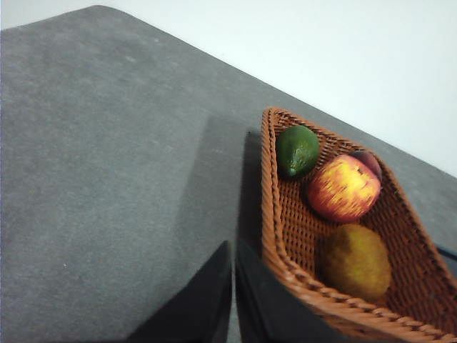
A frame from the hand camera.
Operator: How far does the hand need to go straight ahead to be even with the golden-brown oval fruit at <355, 262> in mm? Roughly is fine.
Robot: 121
Operator: From the wrist cam's point of view, where is the golden-brown oval fruit at <355, 262> relative to the gripper's aim, horizontally and vertically in mm? Roughly is fine.
Robot: right by 99 and down by 93
